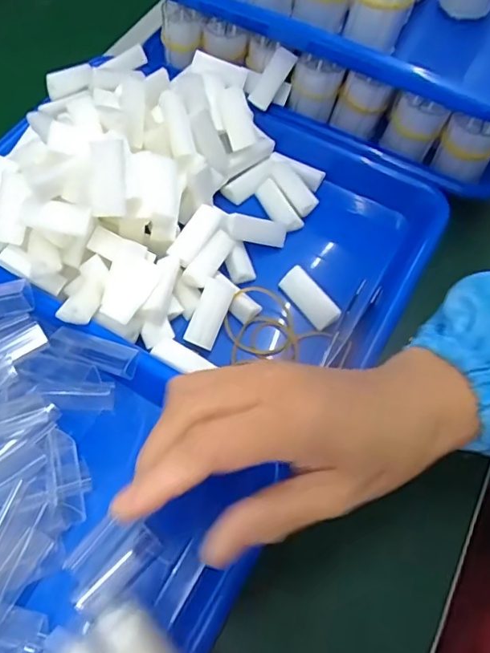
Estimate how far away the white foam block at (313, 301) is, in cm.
36.6
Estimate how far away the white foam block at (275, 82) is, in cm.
43.6
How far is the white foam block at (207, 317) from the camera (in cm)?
35.3
